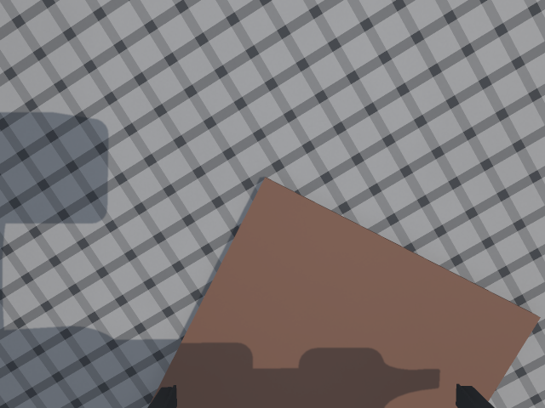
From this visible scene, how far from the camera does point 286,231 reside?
11.8 centimetres

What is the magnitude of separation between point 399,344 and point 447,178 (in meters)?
0.054

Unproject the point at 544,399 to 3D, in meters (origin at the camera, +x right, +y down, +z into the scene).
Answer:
(0.089, 0.064, 0.126)

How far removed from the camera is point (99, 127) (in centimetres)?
11.7

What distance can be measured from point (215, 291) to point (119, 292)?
1.24 inches

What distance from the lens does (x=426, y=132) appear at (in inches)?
4.58

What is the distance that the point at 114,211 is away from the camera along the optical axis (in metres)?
0.120

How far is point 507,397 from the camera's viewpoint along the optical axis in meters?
0.126

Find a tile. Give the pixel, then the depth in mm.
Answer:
(338, 320), 121 mm

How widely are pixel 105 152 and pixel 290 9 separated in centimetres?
7.0

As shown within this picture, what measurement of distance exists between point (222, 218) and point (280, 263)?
0.90 inches

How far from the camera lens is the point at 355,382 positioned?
12.3cm

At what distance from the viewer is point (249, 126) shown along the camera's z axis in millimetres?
117

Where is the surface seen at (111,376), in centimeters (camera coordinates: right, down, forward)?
(-5.3, 5.7, 12.7)

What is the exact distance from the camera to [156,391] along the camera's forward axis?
127mm
